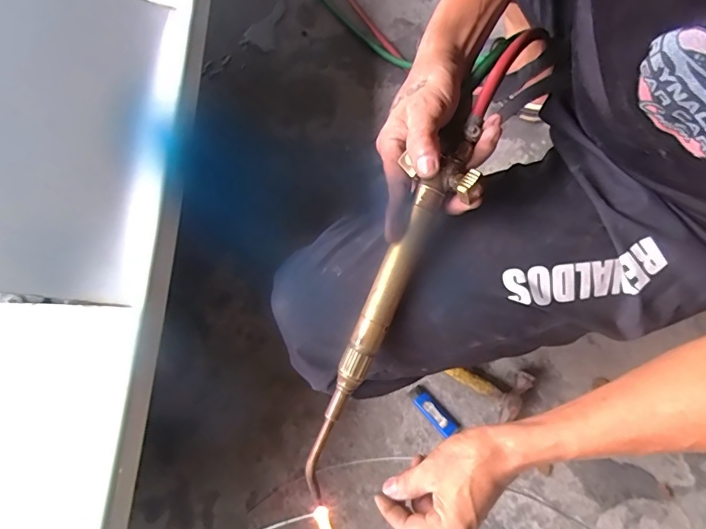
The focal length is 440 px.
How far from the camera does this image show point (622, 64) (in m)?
0.279

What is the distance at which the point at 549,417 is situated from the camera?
0.377 m

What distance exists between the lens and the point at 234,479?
606mm

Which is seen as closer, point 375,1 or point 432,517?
point 432,517

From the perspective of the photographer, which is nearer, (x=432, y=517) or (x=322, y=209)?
(x=432, y=517)

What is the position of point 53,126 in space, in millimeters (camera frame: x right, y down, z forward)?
(-491, -227, 719)

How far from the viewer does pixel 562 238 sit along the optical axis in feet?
1.248

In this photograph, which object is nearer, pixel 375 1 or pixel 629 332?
pixel 629 332

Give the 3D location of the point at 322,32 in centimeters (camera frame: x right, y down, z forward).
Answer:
(-6.3, -48.0, 90.6)

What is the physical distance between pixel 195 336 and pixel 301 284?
1.058 ft

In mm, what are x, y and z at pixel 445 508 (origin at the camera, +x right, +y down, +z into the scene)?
(78, 207, 372)

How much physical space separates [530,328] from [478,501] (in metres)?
0.153

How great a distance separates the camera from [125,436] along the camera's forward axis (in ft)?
1.469

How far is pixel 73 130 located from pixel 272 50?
0.406 m

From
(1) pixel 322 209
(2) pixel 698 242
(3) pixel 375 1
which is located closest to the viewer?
(2) pixel 698 242

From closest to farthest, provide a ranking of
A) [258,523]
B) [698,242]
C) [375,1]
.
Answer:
1. [698,242]
2. [258,523]
3. [375,1]

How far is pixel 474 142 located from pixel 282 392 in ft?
1.483

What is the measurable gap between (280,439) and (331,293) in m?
0.313

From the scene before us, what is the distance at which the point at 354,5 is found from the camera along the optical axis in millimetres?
922

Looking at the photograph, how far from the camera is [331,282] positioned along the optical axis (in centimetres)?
41.9

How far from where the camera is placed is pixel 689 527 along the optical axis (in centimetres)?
54.6

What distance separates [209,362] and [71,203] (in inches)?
16.12

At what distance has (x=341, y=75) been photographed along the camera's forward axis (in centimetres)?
84.7
